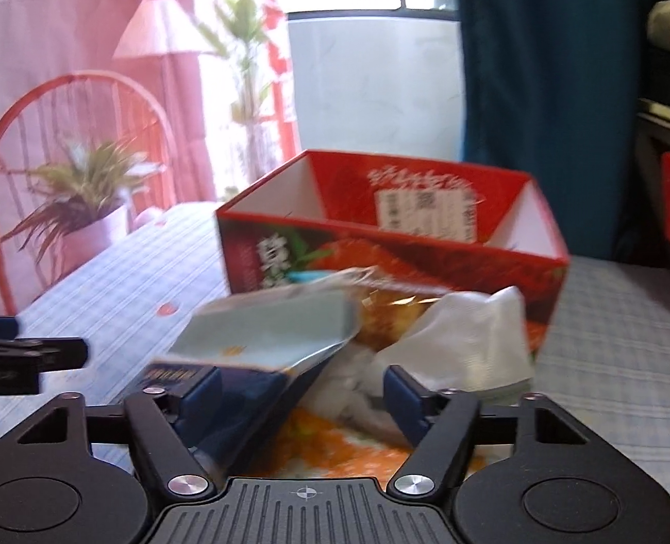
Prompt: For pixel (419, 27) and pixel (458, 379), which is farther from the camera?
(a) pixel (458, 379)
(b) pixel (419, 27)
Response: (b)

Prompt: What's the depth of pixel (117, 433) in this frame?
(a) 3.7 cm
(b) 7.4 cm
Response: (b)

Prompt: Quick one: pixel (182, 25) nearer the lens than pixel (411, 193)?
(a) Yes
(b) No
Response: (b)

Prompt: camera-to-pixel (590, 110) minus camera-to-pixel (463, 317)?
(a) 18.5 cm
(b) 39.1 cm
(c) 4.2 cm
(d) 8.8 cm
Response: (a)

